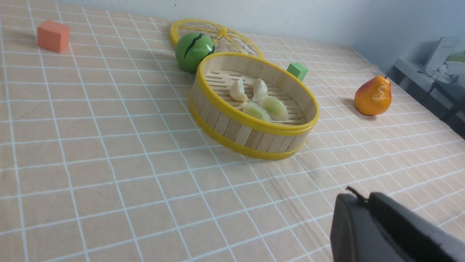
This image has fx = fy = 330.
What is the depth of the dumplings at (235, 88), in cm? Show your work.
Actual span ≈ 3.8 cm
Edge pixels: (234, 81), (239, 101)
Span in pixels = √((239 − 234)² + (101 − 81)²) = 21 px
Depth = focal length × actual span ÷ span in pixels = 330 × 3.8 ÷ 21 = 59.7 cm
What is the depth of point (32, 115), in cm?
43.7
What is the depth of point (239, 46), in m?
0.780
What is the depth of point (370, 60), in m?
1.218
